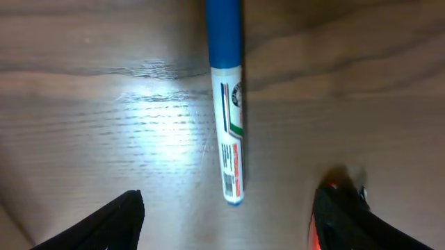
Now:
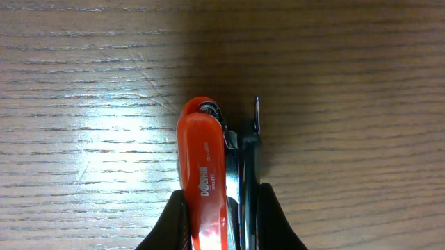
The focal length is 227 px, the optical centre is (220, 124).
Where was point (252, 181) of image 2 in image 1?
moved
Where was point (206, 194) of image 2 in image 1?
moved
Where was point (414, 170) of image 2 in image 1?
out of view
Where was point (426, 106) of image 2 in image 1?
out of view
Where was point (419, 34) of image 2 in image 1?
out of view
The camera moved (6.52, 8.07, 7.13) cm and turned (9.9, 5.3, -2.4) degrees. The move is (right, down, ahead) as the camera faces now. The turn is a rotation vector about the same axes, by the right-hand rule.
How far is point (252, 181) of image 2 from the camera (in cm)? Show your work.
In image 1: it moved, so can't triangulate
Estimated depth ~ 8.1 cm
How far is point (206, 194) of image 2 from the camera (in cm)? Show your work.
In image 1: it moved, so can't triangulate
Estimated depth ~ 7.6 cm
